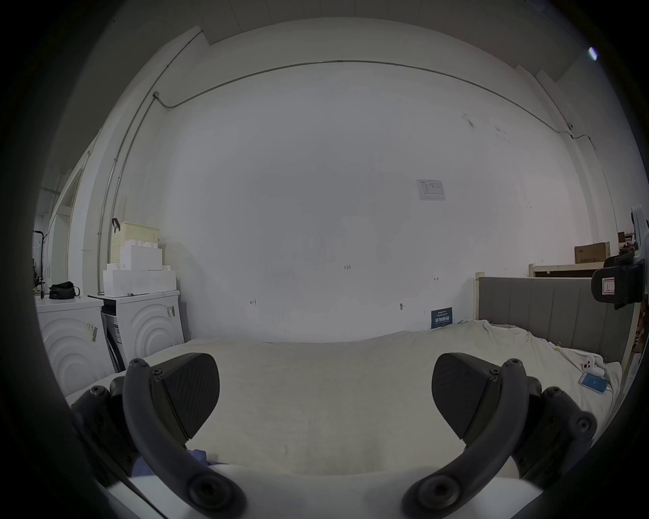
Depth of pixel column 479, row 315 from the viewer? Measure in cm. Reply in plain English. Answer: The z-distance from the camera to pixel column 479, row 315 is 99.8 centimetres.
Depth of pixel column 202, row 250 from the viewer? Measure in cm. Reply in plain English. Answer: The z-distance from the camera to pixel column 202, row 250 is 126.5 centimetres.
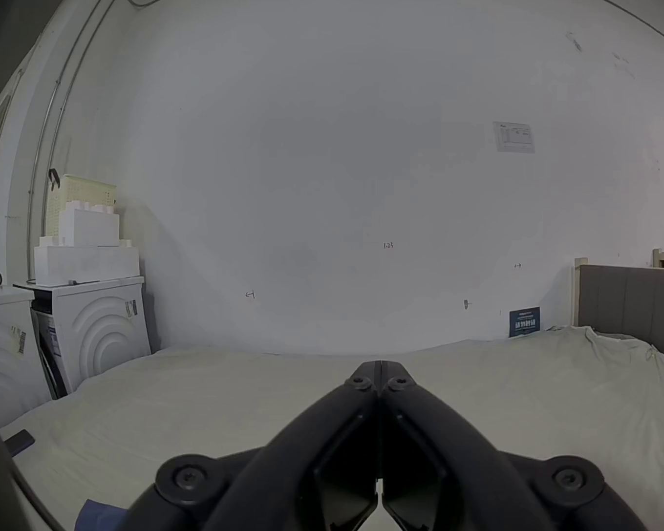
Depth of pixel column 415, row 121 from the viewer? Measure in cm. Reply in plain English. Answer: The z-distance from the camera to pixel column 415, row 121 is 111.5 centimetres.
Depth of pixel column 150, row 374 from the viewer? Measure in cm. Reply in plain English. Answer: The z-distance from the camera to pixel column 150, row 374 is 87.2 centimetres.
